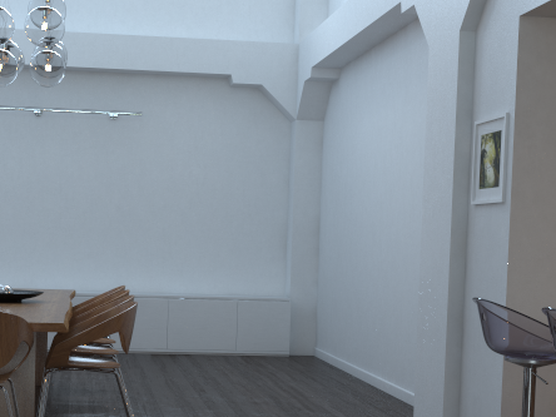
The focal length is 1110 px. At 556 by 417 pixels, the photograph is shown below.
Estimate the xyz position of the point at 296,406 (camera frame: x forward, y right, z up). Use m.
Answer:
(8.22, 0.14, -1.48)

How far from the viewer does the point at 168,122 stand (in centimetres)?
1216

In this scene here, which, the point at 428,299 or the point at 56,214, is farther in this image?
the point at 56,214

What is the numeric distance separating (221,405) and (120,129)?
4740mm

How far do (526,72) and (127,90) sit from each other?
6522 millimetres

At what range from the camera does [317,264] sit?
12110mm

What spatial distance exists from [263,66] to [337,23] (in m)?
1.87

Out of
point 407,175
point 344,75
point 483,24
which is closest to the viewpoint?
point 483,24

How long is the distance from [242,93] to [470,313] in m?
6.02

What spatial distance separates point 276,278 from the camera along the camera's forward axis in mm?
12327

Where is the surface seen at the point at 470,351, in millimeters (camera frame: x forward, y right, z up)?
(6787, 1167, -870)

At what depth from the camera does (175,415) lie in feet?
24.9

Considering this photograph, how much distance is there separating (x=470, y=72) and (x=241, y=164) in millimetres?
5536

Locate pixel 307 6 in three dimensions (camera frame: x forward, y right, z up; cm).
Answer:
(1216, 30, 214)

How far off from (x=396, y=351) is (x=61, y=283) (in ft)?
14.4

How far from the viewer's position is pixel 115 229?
1203cm

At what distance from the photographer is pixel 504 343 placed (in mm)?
4445

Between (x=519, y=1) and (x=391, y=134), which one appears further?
(x=391, y=134)

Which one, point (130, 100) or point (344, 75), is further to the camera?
point (130, 100)

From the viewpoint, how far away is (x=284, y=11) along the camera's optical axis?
12.4 m

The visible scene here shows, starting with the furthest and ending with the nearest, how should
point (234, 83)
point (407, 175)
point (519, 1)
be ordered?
point (234, 83), point (407, 175), point (519, 1)

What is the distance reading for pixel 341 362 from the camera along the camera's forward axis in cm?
1082

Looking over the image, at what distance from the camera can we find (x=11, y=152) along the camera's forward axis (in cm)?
1186
